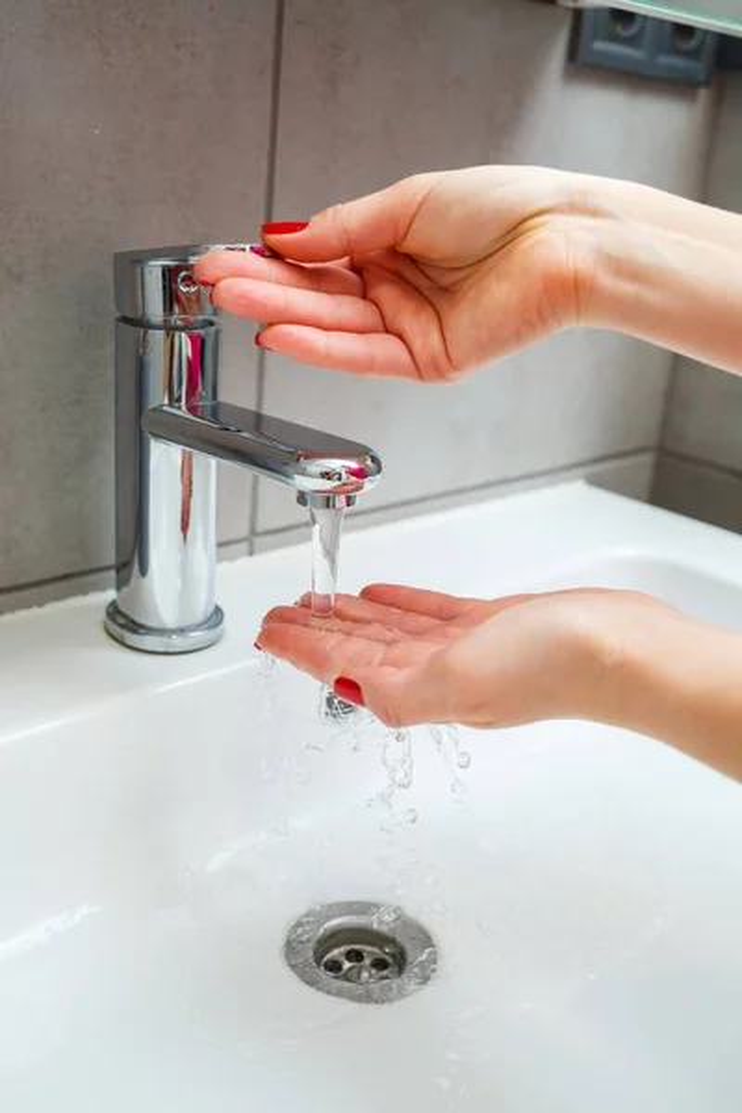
What is the longest dimension of the drain strainer near <360, 952>? Round it. Tell me briefly.
Answer: Roughly 6 centimetres.
Estimate the actual length of the chrome faucet near <188, 453>. Round it. Tell me briefly.
Answer: Around 16 centimetres long.
Say the depth of the drain strainer near <360, 952>. Round it. Tell me briefly.
Answer: The depth is 75 centimetres.
Measure the chrome faucet near <188, 453> to the drain strainer near <360, 952>, straight line. Round it. Tell me briefly.
Answer: About 21 centimetres, straight-line.
